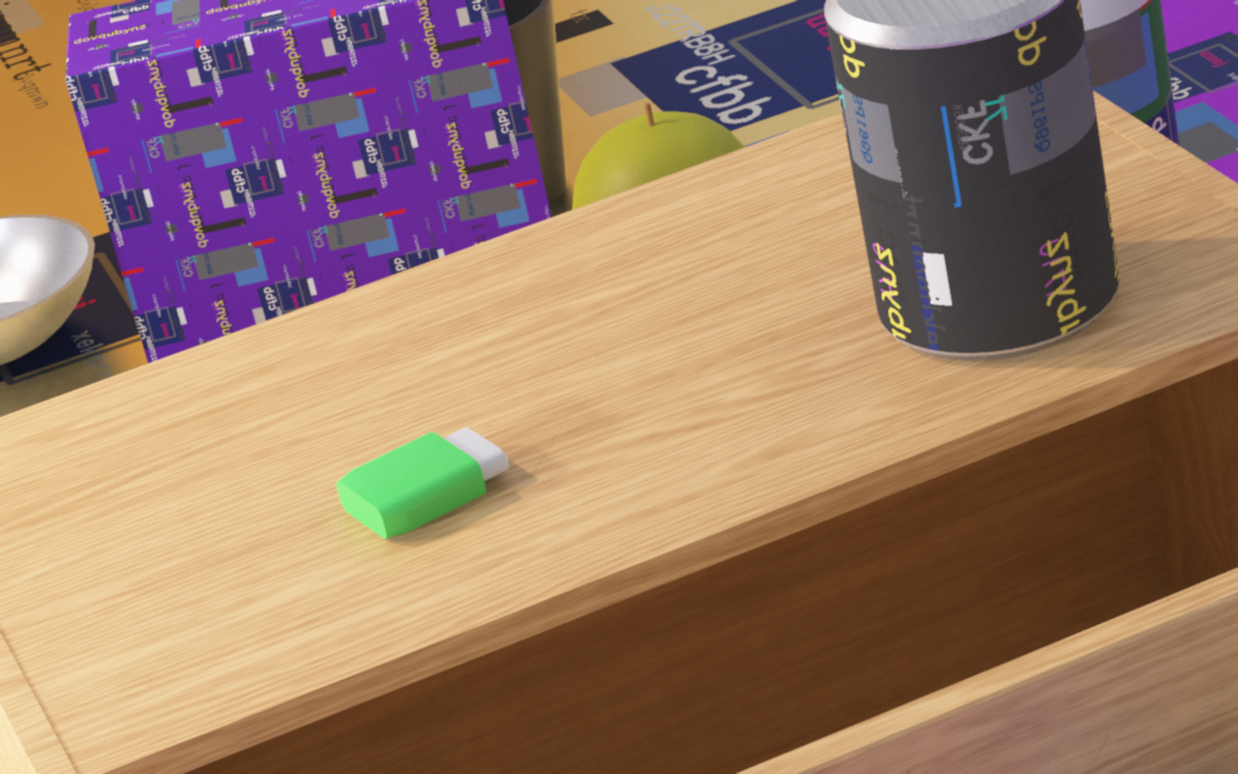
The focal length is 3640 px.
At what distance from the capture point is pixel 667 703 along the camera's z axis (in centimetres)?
119.2

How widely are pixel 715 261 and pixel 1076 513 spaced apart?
0.157 m

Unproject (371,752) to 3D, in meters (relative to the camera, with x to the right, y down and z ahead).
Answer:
(-0.078, 0.116, 1.154)

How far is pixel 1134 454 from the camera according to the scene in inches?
48.26

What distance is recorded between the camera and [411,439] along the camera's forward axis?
3.643ft

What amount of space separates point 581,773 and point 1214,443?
0.760ft

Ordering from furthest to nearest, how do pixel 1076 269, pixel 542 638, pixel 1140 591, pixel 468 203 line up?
1. pixel 468 203
2. pixel 1140 591
3. pixel 542 638
4. pixel 1076 269

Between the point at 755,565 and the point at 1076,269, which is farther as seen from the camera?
the point at 755,565

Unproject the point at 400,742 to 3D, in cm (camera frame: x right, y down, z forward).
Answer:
(-6.9, 11.3, 115.7)

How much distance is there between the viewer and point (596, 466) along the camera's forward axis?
1.075 metres

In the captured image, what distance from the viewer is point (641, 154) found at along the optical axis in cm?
150.0

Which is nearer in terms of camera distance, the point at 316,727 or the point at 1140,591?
the point at 316,727

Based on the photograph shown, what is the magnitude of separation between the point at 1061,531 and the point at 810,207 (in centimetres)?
14.1

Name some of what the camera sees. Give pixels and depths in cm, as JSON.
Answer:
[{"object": "can", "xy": [976, 170], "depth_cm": 104.9}]

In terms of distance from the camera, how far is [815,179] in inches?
47.72

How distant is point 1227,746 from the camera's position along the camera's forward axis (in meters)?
0.993

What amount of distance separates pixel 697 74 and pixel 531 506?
69.6cm

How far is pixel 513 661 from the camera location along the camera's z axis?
1162 millimetres
